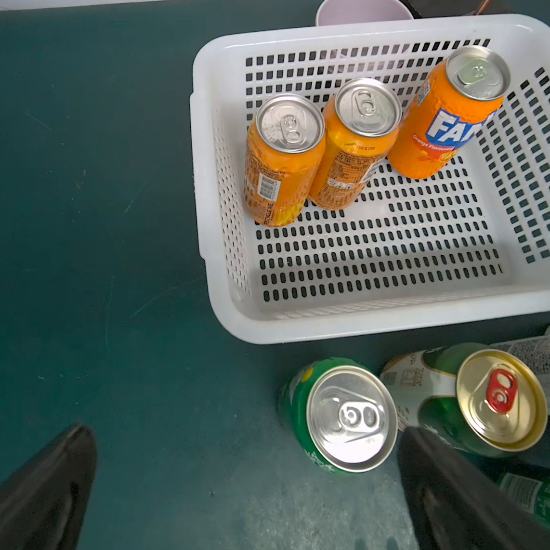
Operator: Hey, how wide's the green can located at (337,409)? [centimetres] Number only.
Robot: 6.0
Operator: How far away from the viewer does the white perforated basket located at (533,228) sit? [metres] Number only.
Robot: 0.319
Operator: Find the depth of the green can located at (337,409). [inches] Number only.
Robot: 7.6
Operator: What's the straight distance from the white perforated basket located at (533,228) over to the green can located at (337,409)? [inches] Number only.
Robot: 11.2
